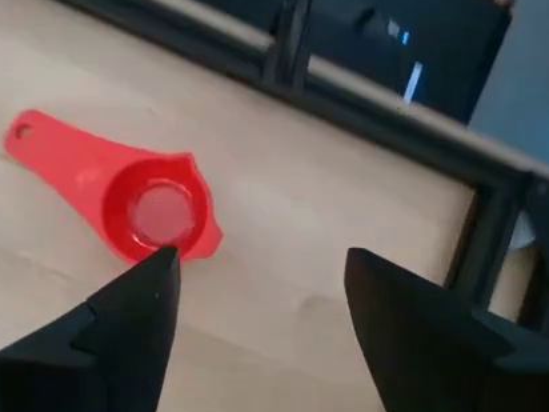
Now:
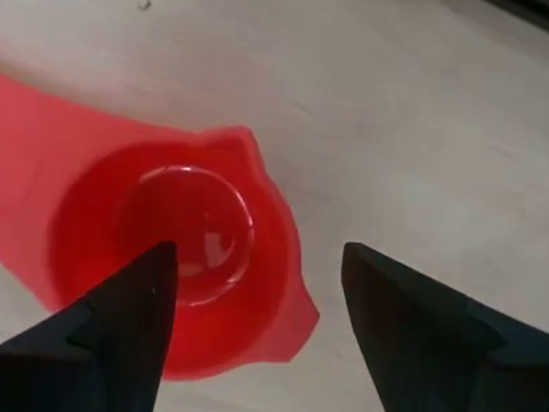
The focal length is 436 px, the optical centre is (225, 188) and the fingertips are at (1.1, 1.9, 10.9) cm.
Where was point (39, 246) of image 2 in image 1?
[98, 205]
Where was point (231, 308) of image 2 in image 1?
[181, 239]
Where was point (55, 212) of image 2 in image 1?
[107, 191]
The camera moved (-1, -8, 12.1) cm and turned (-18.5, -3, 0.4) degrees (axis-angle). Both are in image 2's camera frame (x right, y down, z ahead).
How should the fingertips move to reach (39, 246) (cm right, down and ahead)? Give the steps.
Same point in image 1: (98, 205)
Lens distortion: small
Corrected for the turn = (98, 205) rotated by (18.5, 3, -0.4) degrees = (118, 62)
Disparity in y = 62 - 246 = -184 px
Pixels from centre = 62 - 188 = -126 px
Depth = (focal length × move down - pixels from centre × move ahead) / disparity = (436 × (-8) - (-126) × 12.1) / (-184) = (-3488 - (-1524.6)) / (-184) = -1963.4 / (-184) = 10.7 cm
Right of the camera = (x - centre x) × depth / focal length = (39 - 225) × 10.7 / 436 = -4.6 cm
Down from the camera = (y - centre y) × depth / focal length = (246 - 188) × 10.7 / 436 = 1.4 cm
From the fingertips = (right, down, depth) - fingertips = (-4.6, 1.4, 10.7) - (1.1, 1.9, 10.9) = (-5.7, -0.5, -0.2) cm
Between the fingers? no
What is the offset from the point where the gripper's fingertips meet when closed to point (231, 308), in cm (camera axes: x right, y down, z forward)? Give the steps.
Same point in image 1: (181, 239)
Lens distortion: small
Corrected for the turn = (181, 239) rotated by (18.5, 3, -0.4) degrees = (204, 97)
Disparity in y = 97 - 308 = -211 px
Pixels from centre = 97 - 188 = -91 px
Depth = (focal length × move down - pixels from centre × move ahead) / disparity = (436 × (-8) - (-91) × 12.1) / (-211) = (-3488 - (-1101.1)) / (-211) = -2386.9 / (-211) = 11.3 cm
Right of the camera = (x - centre x) × depth / focal length = (231 - 225) × 11.3 / 436 = 0.2 cm
Down from the camera = (y - centre y) × depth / focal length = (308 - 188) × 11.3 / 436 = 3.1 cm
From the fingertips = (right, down, depth) - fingertips = (0.2, 3.1, 11.3) - (1.1, 1.9, 10.9) = (-0.9, 1.2, 0.4) cm
Between the fingers? maybe
